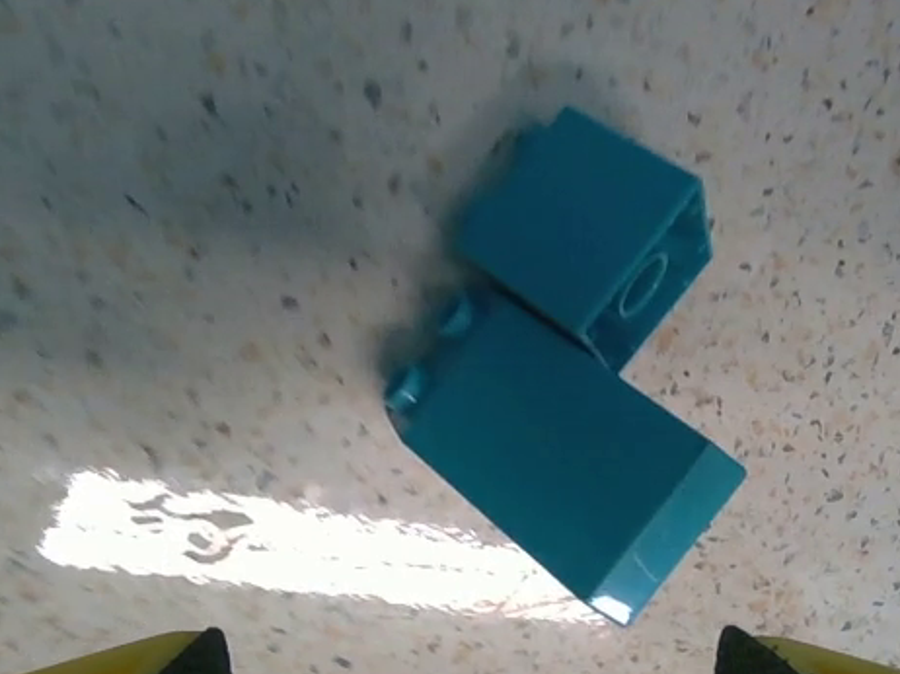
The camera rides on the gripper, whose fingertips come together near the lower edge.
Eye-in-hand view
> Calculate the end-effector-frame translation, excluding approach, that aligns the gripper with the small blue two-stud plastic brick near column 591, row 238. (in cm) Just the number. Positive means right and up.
(1.8, 3.9)
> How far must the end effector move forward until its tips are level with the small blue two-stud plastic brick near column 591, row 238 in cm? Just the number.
5.5
